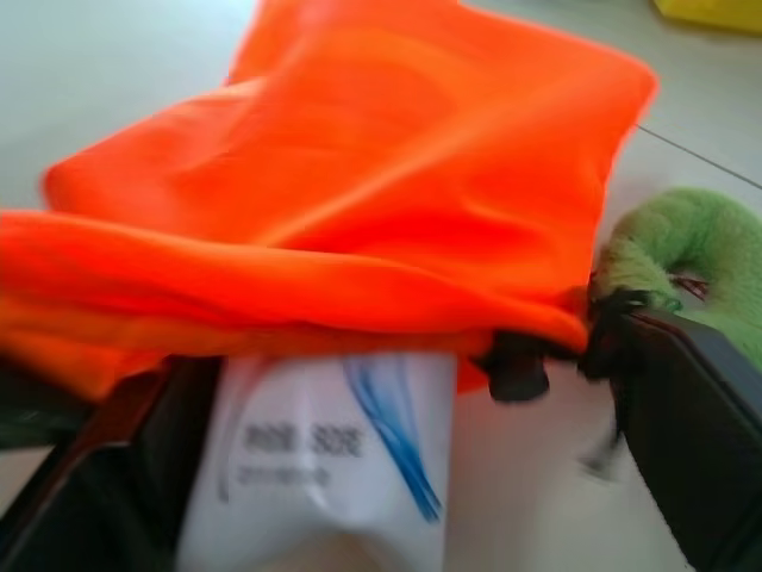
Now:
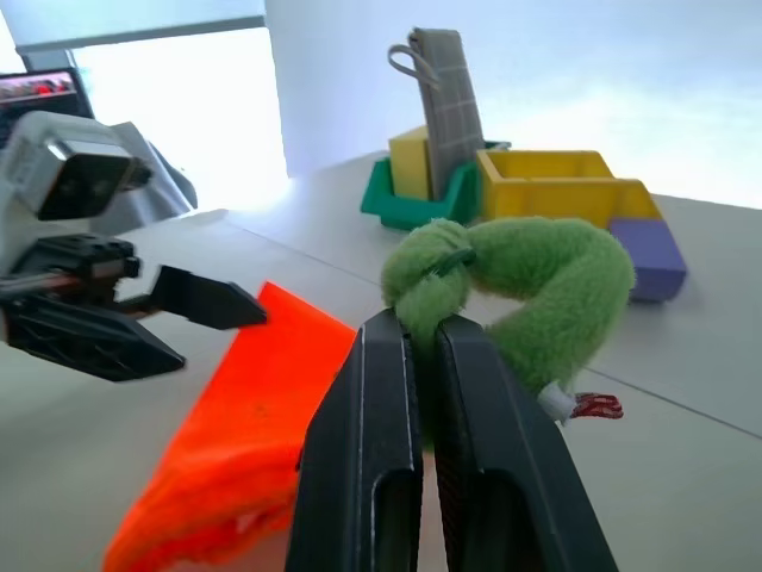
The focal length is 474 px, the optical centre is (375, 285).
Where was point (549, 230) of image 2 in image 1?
moved
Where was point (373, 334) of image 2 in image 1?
on the gripper
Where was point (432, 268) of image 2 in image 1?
moved
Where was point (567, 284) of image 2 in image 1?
moved
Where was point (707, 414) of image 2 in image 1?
out of view
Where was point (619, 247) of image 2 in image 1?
moved
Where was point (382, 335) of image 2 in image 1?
on the gripper
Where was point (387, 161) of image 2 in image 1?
out of view
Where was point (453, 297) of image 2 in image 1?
moved
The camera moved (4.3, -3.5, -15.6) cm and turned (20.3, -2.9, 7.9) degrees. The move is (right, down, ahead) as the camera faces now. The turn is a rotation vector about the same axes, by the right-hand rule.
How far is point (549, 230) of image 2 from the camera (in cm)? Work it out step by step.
Same point in image 1: it moved, so can't triangulate
Estimated depth ≈ 9.7 cm
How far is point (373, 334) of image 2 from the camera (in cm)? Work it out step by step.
Same point in image 1: it moves with the camera, so can't triangulate
Estimated depth ≈ 8.0 cm
